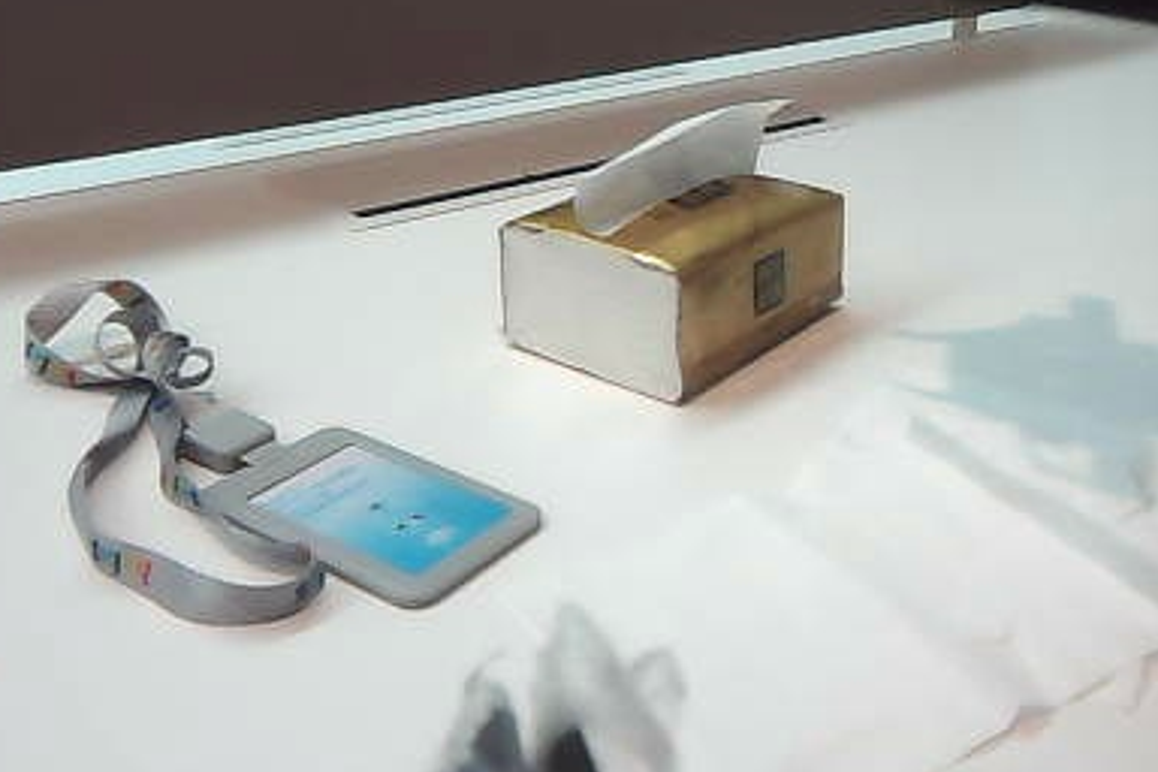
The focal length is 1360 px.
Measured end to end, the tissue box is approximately 0.16 m.
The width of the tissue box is 0.09 m.
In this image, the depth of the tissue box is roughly 0.55 m.
